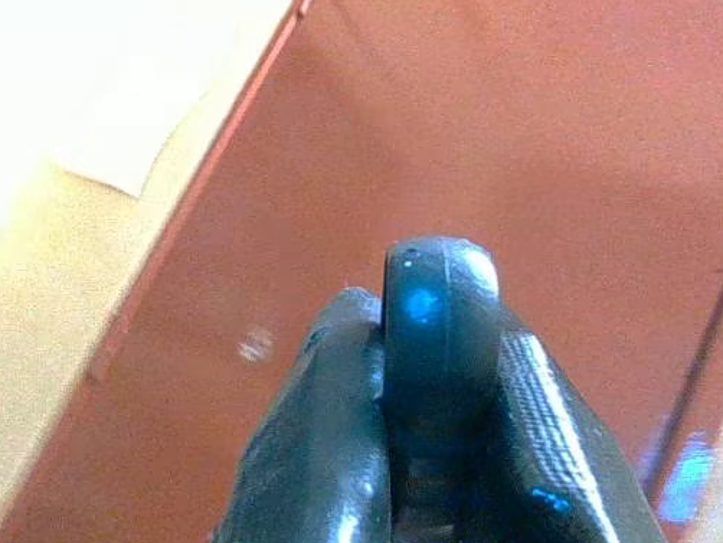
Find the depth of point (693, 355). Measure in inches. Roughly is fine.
Roughly 26 in from the viewpoint.

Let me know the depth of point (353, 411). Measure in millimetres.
That's 60 mm.

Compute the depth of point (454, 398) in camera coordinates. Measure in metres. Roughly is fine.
It's roughly 0.06 m from the lens.

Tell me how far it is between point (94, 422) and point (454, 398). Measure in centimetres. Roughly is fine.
Estimated: 93 cm.

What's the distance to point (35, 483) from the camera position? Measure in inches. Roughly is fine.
Depth: 34 in.

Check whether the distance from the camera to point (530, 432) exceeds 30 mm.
yes

